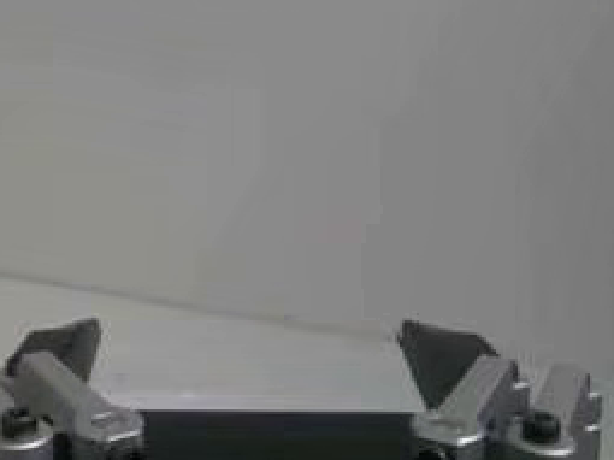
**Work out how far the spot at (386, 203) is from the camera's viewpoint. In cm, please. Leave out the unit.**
57.6

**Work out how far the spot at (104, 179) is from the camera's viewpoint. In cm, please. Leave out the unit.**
58.4

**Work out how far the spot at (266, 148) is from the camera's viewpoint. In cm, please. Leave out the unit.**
56.9

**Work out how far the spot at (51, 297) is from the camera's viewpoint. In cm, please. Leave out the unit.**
58.6

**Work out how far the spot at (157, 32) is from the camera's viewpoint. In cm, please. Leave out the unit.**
54.8

